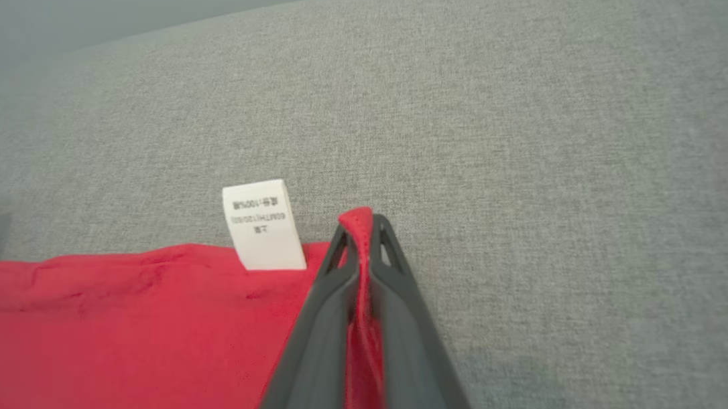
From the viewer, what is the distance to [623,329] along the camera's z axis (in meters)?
0.12

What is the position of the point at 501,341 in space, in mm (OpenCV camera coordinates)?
(50, 50, 123)

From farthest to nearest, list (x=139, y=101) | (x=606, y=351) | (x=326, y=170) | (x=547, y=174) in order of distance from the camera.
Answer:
(x=139, y=101)
(x=326, y=170)
(x=547, y=174)
(x=606, y=351)

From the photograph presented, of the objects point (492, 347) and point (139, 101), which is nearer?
point (492, 347)

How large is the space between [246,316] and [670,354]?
0.505ft

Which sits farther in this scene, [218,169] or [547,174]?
[218,169]

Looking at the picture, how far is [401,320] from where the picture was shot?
0.07 m

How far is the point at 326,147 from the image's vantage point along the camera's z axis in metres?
0.17

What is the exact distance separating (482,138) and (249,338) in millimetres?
135

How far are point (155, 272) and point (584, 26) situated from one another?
25.6cm

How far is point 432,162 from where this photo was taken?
157 millimetres

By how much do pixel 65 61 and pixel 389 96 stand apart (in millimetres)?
330

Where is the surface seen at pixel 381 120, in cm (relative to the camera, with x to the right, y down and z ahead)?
(0.9, -4.4, 17.4)

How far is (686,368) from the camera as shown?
109 mm

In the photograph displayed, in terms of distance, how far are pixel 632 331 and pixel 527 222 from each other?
5.1cm

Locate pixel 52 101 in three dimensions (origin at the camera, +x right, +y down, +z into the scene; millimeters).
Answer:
(-260, -86, 256)

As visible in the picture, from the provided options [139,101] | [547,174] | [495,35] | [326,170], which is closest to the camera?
[547,174]

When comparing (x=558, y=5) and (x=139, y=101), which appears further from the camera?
(x=139, y=101)

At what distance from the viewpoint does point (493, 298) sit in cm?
12.9

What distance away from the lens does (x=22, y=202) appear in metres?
0.20

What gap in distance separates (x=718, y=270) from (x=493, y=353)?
88 mm

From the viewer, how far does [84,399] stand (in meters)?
0.14

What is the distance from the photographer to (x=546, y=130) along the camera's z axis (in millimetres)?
154
